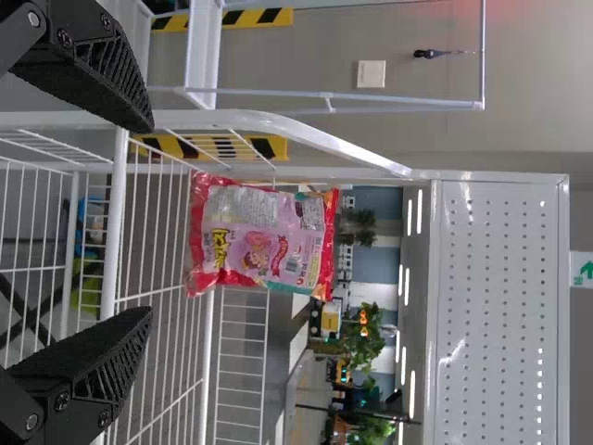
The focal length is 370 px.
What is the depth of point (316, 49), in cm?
166.7
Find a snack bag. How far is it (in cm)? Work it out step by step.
Pixel: (254, 235)
Endpoints: (189, 234), (333, 242)
Apparent span = √((333 − 189)² + (242 − 234)²) = 144 px
True span ≈ 20.6 cm
Distance from the camera = focal length × true span ÷ apparent span = 370 × 20.6 ÷ 144 = 52.9 cm
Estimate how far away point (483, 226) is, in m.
0.532
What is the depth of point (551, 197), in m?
0.520
